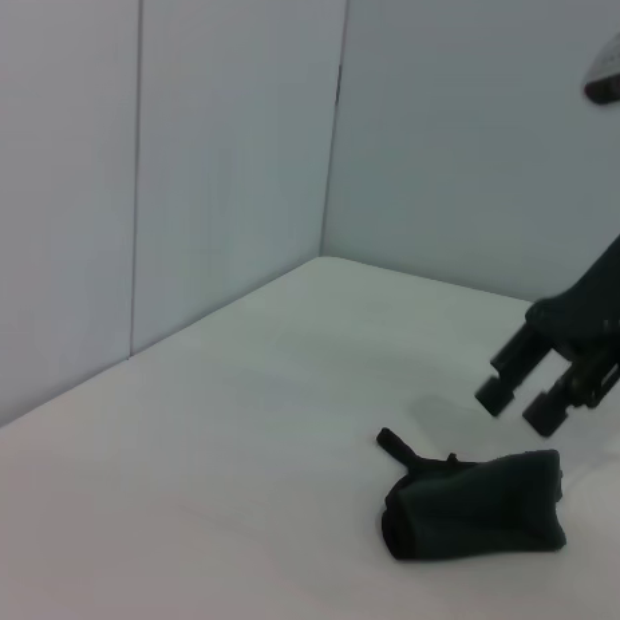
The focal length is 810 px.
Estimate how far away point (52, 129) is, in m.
0.531
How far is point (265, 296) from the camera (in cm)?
84.1
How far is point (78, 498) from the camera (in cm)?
49.0
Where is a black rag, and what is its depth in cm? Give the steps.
Position in the image: (450, 509)
Endpoints: (388, 495), (560, 485)
Apparent size = √((560 − 388)² + (495 − 485)²) = 172 px
True size ≈ 10.8 cm
Depth = focal length × true size / apparent size = 810 × 10.8 / 172 = 50.9 cm
